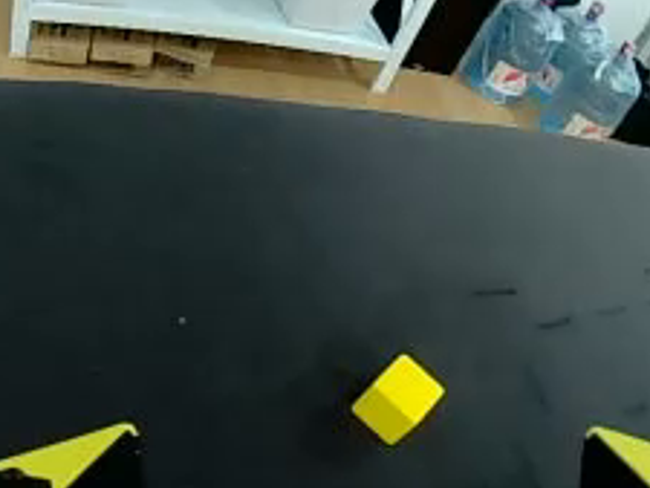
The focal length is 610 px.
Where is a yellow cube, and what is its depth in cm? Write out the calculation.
Pixel: (405, 391)
Edge pixels: (370, 428), (425, 372)
Span in pixels = sqrt((425 - 370)^2 + (428 - 372)^2) = 78 px
True span ≈ 4.0 cm
Distance = focal length * true span / span in pixels = 610 * 4.0 / 78 = 31.3 cm
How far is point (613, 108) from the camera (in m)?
1.988
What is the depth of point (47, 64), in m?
1.393
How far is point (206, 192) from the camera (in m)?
0.370
